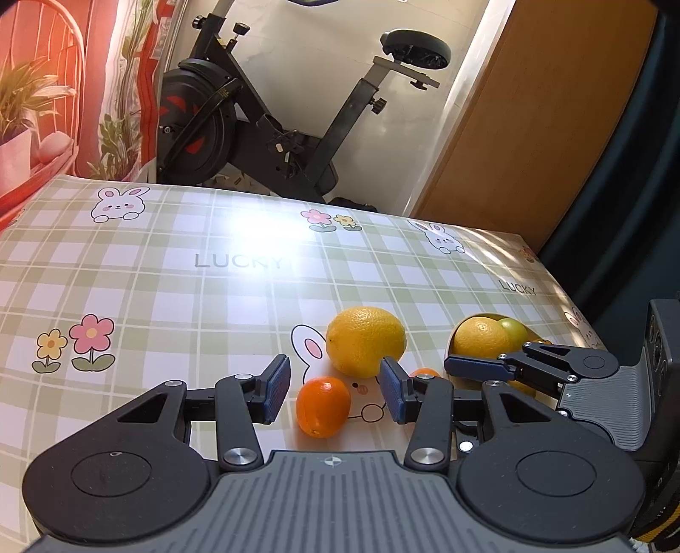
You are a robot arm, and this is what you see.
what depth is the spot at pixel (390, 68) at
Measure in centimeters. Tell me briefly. 72.0 cm.
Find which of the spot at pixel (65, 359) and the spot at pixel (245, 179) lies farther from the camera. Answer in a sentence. It would be the spot at pixel (245, 179).
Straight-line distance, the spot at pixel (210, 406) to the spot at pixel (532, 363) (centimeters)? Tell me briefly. approx 20.8 cm
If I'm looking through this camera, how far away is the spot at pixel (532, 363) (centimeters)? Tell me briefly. Somewhere near 19.1 cm.
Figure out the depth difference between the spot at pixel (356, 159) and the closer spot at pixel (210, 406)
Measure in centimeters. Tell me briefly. 114.0 cm farther.
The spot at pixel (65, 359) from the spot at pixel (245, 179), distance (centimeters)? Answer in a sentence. It's about 115.3 cm.
